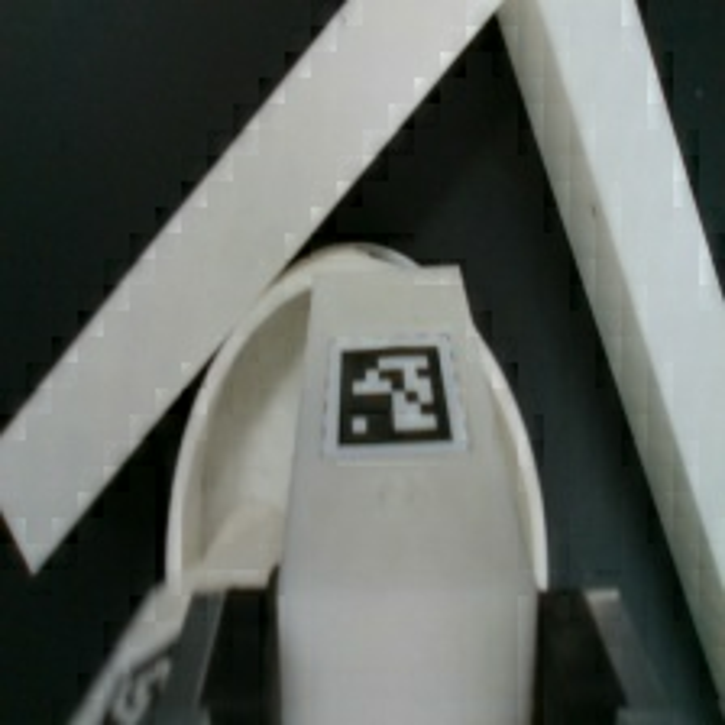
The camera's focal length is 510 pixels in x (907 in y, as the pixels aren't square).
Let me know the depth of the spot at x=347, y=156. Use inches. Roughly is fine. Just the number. 5
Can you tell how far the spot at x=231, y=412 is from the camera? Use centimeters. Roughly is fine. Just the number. 14
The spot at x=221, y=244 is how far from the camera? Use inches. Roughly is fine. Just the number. 5
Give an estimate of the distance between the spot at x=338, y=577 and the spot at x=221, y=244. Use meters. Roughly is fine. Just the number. 0.07
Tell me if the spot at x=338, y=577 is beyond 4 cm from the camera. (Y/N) Y
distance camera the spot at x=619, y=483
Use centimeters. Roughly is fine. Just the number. 17
